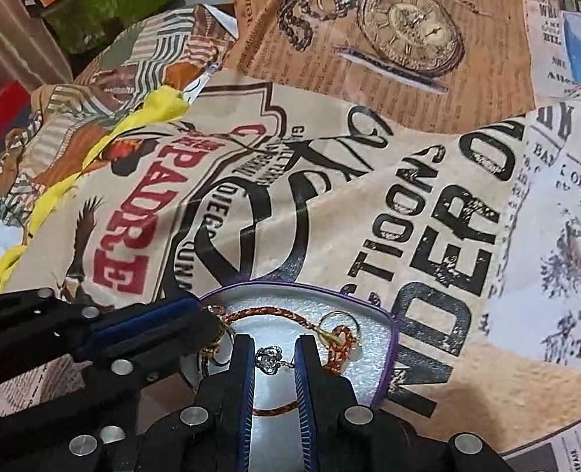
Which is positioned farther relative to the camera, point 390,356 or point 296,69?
point 296,69

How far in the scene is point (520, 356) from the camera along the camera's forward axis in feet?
0.455

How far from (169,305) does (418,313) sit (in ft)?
0.380

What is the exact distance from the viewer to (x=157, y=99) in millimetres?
407

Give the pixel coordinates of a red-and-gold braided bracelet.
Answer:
[280, 315]

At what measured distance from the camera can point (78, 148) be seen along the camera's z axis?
57.5 cm

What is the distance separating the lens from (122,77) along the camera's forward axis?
0.744m

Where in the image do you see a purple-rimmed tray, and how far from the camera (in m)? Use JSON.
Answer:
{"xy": [387, 340], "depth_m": 0.137}

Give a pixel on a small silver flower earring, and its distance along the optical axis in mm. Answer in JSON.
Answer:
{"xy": [271, 358], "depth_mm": 149}

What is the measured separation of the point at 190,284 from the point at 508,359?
17.4 centimetres

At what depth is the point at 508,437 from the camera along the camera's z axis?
0.114 m

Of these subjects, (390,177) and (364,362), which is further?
(390,177)

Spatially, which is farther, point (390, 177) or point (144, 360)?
point (390, 177)

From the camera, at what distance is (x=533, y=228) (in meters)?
0.173

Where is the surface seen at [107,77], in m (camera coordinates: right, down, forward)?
(-0.454, -0.413, 0.759)

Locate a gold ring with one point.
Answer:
(341, 323)

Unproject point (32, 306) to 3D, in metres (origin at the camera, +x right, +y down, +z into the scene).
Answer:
(-0.108, 0.028, 0.120)

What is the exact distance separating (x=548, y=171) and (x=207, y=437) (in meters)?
0.245

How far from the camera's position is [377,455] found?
6.3cm

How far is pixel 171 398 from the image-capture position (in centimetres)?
16.7

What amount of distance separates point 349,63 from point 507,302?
0.274 m
